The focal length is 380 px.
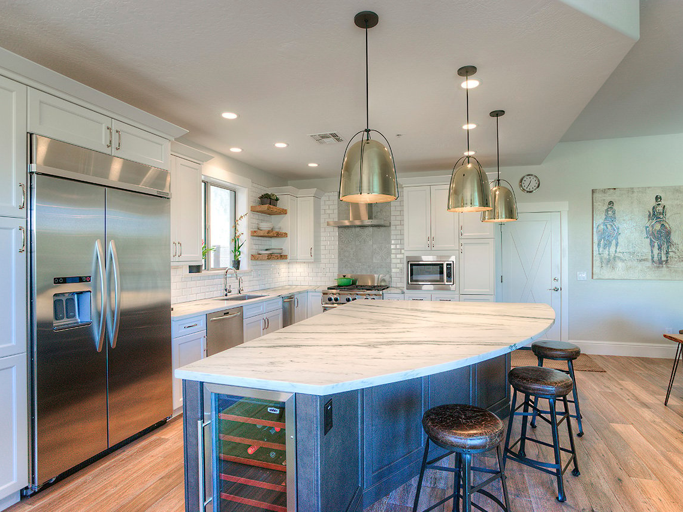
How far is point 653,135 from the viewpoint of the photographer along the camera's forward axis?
16.6 ft

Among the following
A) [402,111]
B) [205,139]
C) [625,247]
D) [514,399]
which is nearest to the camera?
[514,399]

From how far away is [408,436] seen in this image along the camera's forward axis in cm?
227

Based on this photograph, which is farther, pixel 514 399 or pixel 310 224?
pixel 310 224

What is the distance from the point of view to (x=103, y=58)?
2472mm

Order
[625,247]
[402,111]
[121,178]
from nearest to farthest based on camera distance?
[121,178]
[402,111]
[625,247]

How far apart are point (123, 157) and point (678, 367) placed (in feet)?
21.1

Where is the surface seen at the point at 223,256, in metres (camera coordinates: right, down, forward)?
(-1.52, 0.01, 4.98)

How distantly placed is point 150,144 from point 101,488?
2.43 meters

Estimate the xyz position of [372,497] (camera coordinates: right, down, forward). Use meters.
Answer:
(0.17, 1.35, 2.10)

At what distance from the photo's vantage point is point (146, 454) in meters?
2.76

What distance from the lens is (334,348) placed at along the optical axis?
189cm

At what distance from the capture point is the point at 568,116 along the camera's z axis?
11.3 ft

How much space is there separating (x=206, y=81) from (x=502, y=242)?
15.3ft

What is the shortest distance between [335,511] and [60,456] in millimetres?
1871

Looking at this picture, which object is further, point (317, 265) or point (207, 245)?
point (317, 265)

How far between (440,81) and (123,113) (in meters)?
2.33

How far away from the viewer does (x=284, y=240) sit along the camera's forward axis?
236 inches

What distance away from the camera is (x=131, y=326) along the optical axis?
2.83 metres

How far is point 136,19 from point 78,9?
27 cm

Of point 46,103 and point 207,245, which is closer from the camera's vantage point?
point 46,103

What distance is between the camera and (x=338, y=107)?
128 inches

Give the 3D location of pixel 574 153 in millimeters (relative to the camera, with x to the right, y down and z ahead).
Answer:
(3383, -1486, 5379)
